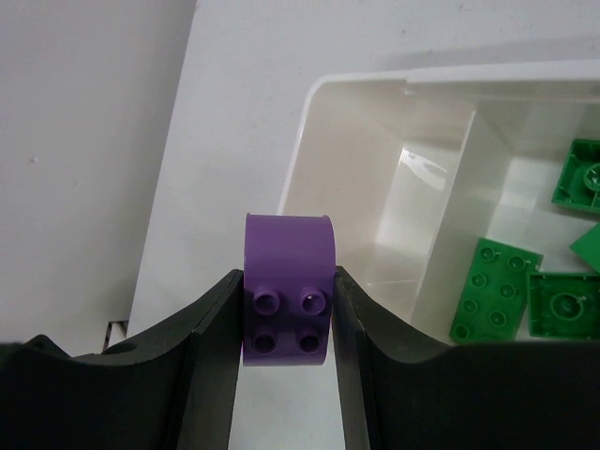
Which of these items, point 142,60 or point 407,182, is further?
point 142,60

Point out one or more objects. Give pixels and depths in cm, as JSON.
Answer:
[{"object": "purple lego", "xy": [286, 272], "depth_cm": 12.6}]

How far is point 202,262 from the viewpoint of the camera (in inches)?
18.75

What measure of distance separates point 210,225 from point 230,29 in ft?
0.860

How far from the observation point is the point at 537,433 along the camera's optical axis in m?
0.029

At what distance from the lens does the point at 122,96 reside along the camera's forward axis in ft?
2.012

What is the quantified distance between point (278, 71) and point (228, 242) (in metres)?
0.200

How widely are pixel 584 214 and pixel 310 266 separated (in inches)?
6.07

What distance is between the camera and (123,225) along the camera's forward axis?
2.208 ft

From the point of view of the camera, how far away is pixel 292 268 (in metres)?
0.127

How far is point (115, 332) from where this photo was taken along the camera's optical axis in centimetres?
68.7

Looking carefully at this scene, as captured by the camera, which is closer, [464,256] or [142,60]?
[464,256]

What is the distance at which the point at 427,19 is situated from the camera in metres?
0.271

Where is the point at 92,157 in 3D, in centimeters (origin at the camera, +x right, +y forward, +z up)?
(-34.8, 61.0, 11.7)

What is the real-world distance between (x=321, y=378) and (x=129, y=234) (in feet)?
1.689

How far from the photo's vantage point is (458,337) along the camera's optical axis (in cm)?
21.6

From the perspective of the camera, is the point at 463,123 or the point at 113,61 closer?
the point at 463,123

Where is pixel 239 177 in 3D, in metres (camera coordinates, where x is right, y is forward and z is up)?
(-0.073, 0.434, 0.059)
